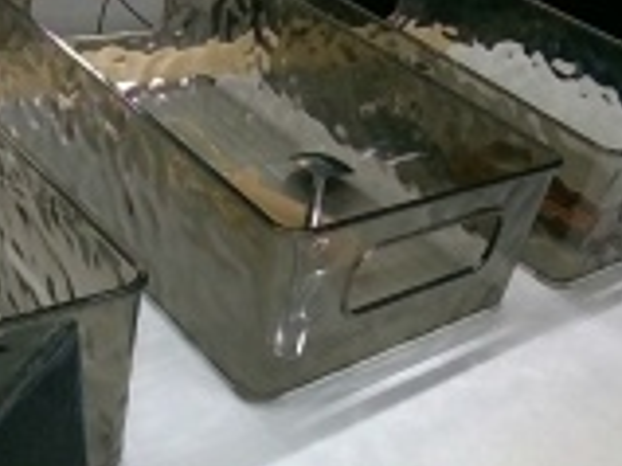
nearer the camera, the point at (95, 420) or the point at (467, 358): the point at (95, 420)
the point at (338, 370) vs the point at (146, 88) nearer camera: the point at (338, 370)
measured distance the point at (424, 56) to the point at (467, 358): 17 cm
more distant: the point at (170, 189) or the point at (424, 56): the point at (424, 56)
the point at (9, 291) depth estimate: 32 cm
